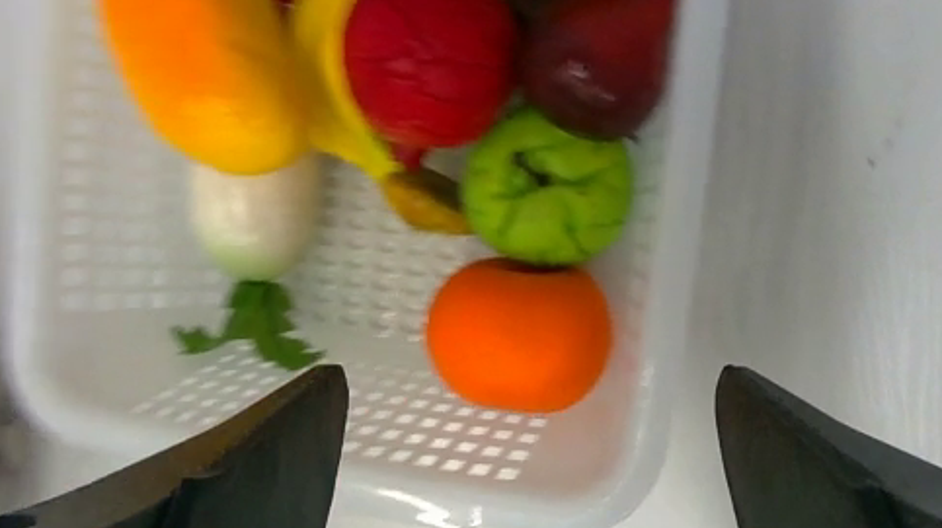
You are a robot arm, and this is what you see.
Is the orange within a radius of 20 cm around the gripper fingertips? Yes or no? yes
